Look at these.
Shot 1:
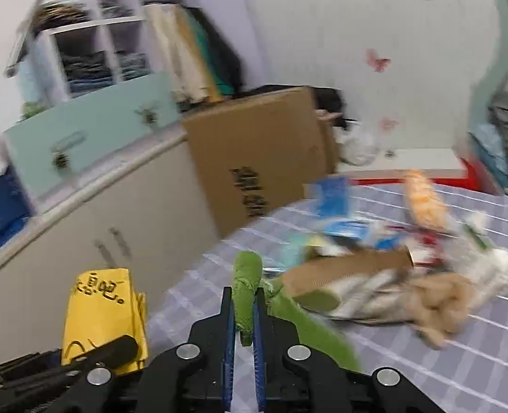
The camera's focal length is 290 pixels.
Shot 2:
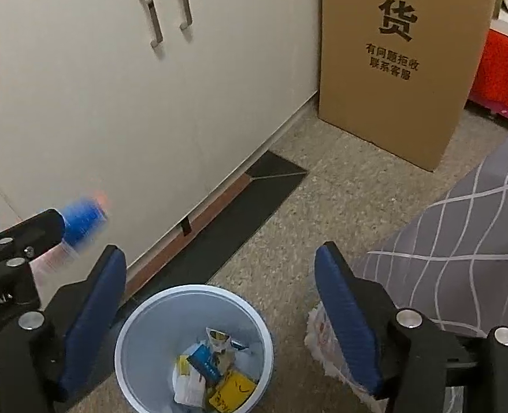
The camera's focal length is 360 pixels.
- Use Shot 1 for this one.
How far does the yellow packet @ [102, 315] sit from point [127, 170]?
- 80.1 centimeters
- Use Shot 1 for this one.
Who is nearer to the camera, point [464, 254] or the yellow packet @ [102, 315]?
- the yellow packet @ [102, 315]
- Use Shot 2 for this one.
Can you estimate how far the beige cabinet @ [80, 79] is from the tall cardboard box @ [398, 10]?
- 72.2 centimeters
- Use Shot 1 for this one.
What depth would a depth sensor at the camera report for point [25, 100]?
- 86.5 centimeters
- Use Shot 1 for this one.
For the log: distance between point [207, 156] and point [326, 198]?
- 88.5 centimeters
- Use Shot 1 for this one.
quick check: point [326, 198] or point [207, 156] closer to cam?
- point [326, 198]
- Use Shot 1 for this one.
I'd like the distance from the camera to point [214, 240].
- 130.8 centimeters
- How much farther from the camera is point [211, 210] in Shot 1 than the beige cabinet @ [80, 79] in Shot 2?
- 80.0 centimeters
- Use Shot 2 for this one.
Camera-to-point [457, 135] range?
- 108.2 centimeters
